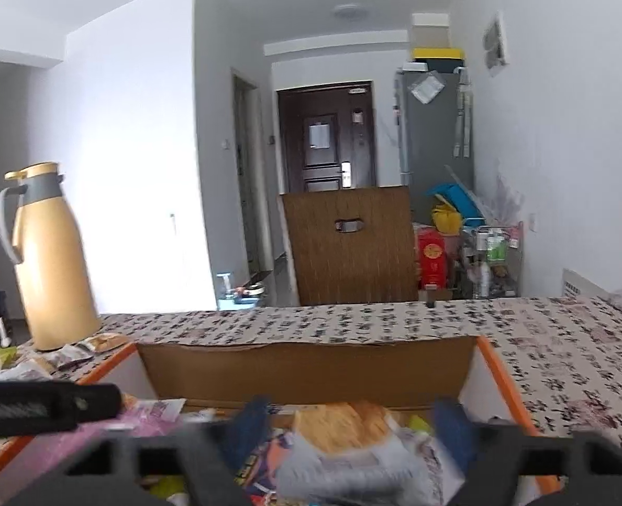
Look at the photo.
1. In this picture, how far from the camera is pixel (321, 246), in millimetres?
1147
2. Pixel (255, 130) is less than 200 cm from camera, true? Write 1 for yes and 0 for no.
0
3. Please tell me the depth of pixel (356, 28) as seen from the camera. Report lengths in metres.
3.915
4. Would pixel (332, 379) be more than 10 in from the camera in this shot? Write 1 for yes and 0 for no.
1
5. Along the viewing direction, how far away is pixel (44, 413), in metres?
0.115
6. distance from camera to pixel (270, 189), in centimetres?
440.5
